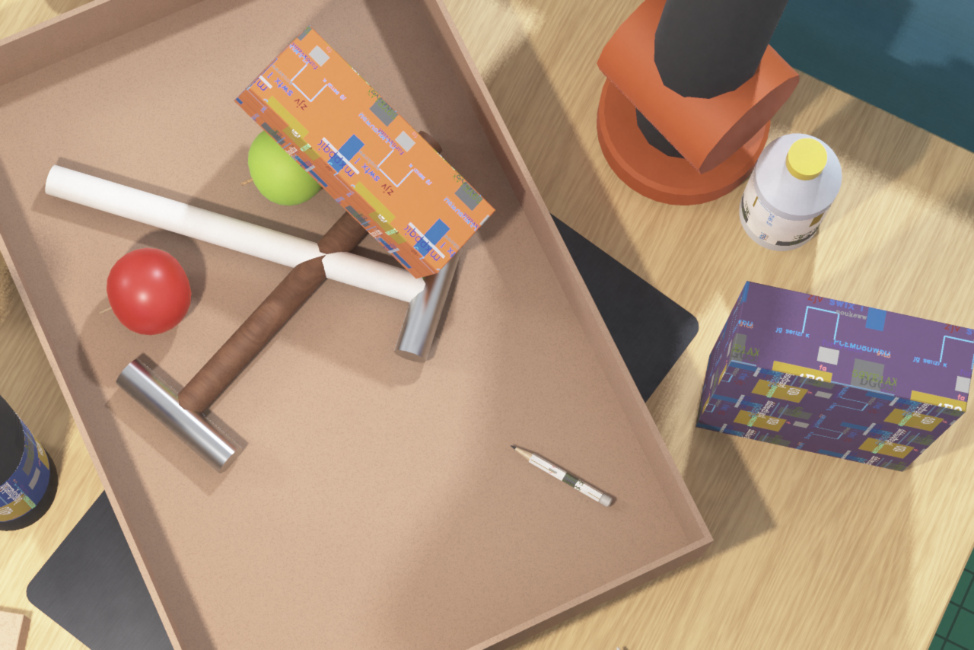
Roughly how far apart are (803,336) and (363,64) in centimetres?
48.2

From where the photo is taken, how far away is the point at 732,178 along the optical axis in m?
1.787

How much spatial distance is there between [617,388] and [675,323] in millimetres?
82

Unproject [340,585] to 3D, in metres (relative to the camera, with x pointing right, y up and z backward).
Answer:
(-0.114, -0.203, -1.723)

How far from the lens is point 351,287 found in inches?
70.33

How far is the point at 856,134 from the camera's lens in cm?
183.5

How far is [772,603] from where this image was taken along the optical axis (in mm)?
1732

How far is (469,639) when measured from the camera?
171.5cm

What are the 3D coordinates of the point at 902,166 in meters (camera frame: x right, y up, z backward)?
(0.344, 0.131, -1.829)

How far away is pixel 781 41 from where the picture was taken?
2011mm

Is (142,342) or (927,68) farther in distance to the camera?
(927,68)

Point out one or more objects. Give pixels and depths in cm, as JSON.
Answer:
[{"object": "hammer", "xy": [271, 249], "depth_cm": 176.8}]

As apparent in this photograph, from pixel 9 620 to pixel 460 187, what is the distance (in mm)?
477

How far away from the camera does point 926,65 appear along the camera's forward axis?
1.917 metres

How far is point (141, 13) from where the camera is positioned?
181.7 cm

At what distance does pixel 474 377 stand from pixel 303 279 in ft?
0.515

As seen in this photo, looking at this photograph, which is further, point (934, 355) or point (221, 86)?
point (221, 86)
